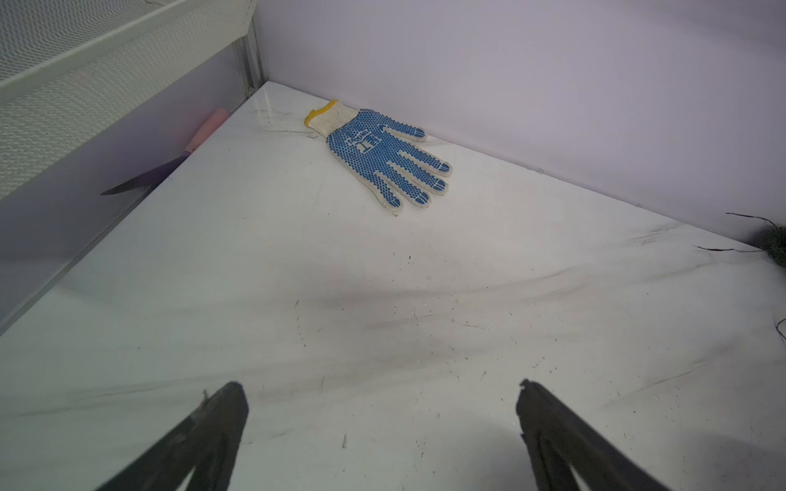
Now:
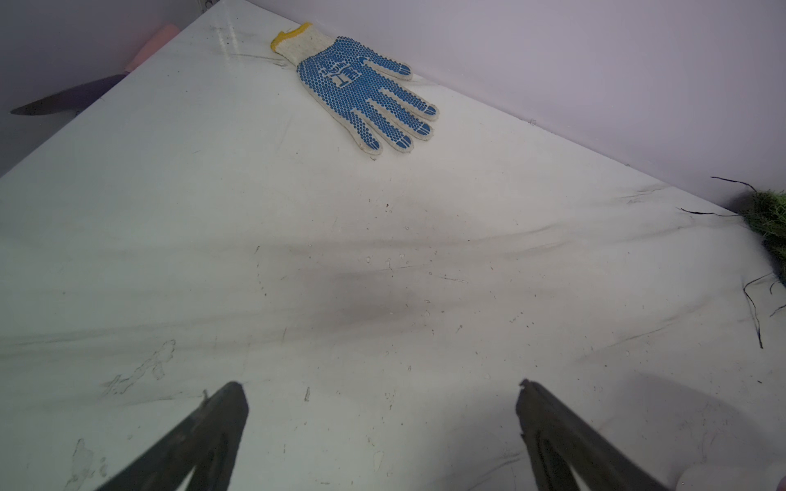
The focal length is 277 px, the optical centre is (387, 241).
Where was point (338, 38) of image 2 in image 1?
[360, 110]
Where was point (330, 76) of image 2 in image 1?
[355, 144]
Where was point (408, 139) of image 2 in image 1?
[425, 195]
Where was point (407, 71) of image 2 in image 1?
[421, 134]
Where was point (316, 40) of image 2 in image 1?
[342, 114]
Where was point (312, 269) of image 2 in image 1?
[345, 320]
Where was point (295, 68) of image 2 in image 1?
[325, 139]
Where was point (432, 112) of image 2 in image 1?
[446, 169]
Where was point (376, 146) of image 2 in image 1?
[397, 204]
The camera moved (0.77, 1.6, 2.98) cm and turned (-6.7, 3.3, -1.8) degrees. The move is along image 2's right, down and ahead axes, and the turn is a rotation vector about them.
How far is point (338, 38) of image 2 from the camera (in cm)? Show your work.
Same point in image 1: (360, 110)
Lens distortion: small, but non-square pixels can throw off triangulation
Depth by eye ≈ 37.5 cm
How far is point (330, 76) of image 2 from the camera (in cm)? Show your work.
Same point in image 1: (355, 144)
Lens distortion: small, but non-square pixels can throw off triangulation
Depth by eye ≈ 34.1 cm
